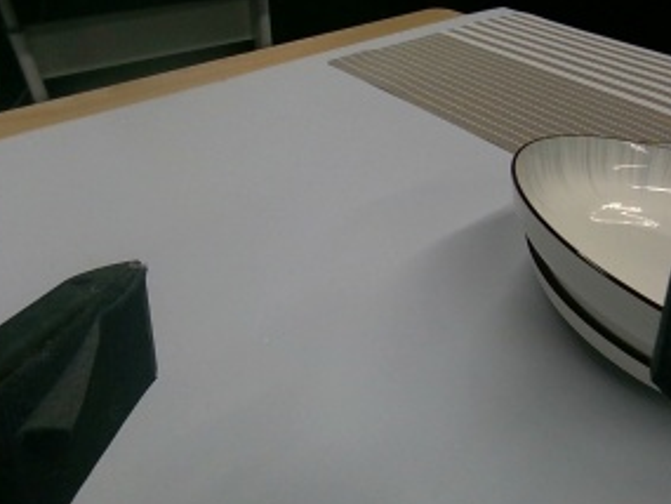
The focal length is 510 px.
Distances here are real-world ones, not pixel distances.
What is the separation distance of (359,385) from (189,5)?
1.729 meters

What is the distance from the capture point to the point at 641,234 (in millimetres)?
271

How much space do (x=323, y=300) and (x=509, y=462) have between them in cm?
10.9

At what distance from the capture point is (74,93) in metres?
1.586

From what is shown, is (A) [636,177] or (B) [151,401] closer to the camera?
(B) [151,401]

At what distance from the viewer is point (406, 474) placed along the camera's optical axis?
0.183m

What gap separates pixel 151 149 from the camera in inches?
14.21

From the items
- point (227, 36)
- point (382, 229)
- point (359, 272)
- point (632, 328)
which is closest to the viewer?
point (632, 328)

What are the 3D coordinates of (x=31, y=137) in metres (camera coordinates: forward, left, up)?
(0.372, 0.218, 0.082)

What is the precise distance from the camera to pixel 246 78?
456 millimetres

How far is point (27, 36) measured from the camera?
4.695ft

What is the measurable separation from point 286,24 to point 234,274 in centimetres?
173.3

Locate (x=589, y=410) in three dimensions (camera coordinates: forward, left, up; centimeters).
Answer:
(20.3, -10.3, -6.5)

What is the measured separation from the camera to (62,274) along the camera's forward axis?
26.3 centimetres

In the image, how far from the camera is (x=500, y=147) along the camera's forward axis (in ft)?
1.199

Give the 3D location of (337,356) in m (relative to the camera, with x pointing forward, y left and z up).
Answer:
(0.224, -0.001, -0.046)

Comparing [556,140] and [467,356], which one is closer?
[467,356]

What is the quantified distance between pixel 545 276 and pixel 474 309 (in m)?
0.042

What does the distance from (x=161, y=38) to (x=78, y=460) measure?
1.815 m

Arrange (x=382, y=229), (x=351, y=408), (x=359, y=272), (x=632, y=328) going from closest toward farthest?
(x=632, y=328) < (x=351, y=408) < (x=359, y=272) < (x=382, y=229)

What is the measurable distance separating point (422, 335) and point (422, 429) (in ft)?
0.158

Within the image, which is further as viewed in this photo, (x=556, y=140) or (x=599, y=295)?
(x=556, y=140)

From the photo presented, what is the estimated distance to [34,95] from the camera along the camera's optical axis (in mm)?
1480
